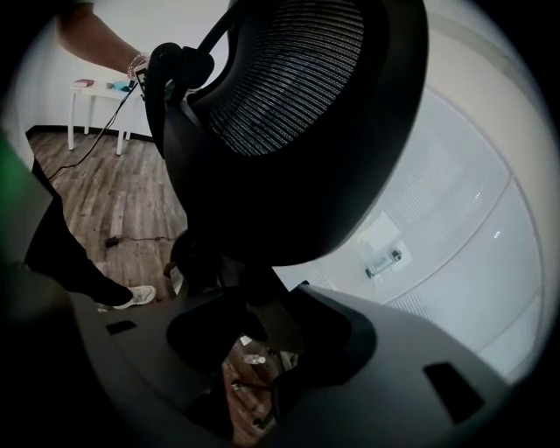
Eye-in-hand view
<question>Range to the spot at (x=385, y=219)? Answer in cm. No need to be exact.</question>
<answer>74</answer>
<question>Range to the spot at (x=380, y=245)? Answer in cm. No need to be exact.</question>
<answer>76</answer>
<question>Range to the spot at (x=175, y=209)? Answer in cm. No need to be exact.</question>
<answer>117</answer>
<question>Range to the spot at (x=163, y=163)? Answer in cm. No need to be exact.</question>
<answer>139</answer>
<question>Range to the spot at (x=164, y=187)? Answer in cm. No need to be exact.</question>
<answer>121</answer>
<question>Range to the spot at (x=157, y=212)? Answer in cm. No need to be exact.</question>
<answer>101</answer>
